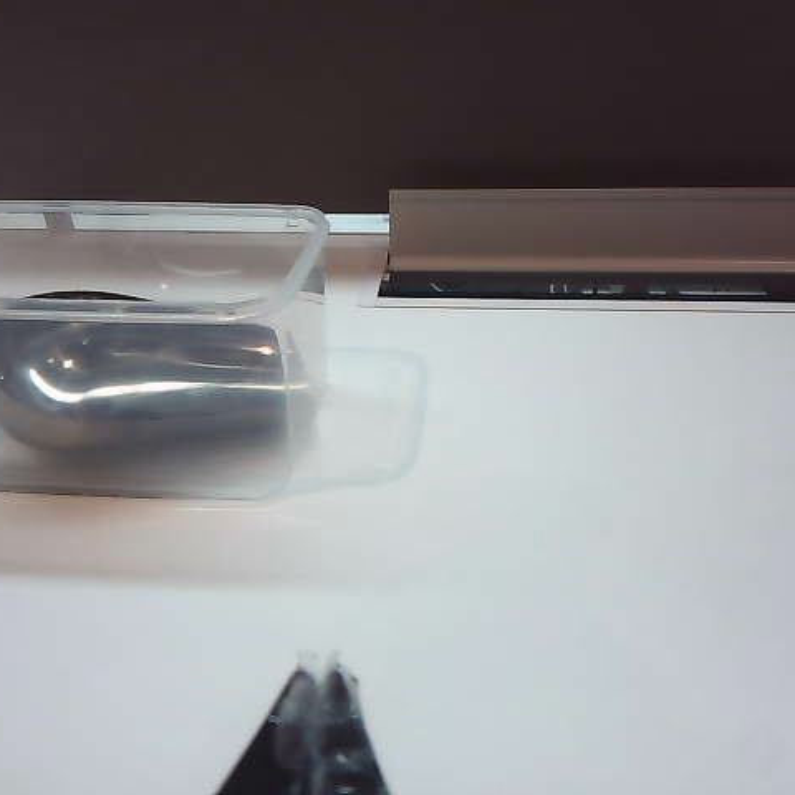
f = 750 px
<question>Work out how far the gripper fingertips are from the scoop.</question>
<answer>27.5 cm.</answer>
